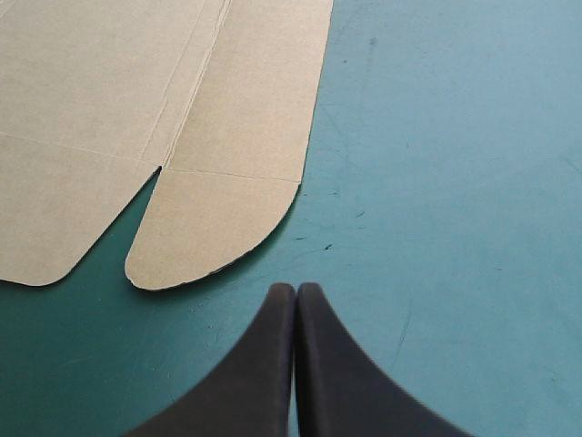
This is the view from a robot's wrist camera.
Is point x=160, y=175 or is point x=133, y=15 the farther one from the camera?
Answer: point x=133, y=15
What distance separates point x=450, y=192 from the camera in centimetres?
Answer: ~30.6 cm
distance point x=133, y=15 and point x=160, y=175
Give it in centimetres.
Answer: ~19.8 cm
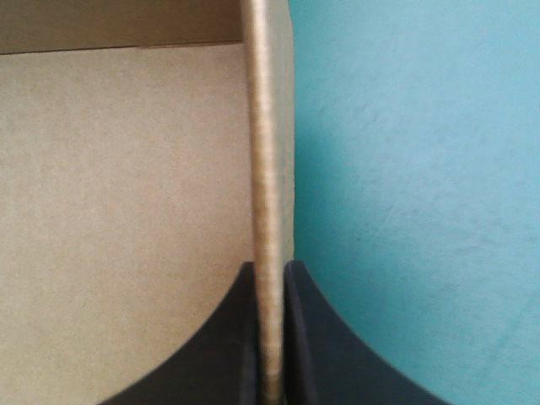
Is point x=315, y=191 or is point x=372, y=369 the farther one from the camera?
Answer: point x=315, y=191
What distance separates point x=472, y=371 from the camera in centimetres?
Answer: ~22.2 cm
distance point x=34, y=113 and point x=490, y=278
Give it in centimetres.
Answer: ~24.3 cm
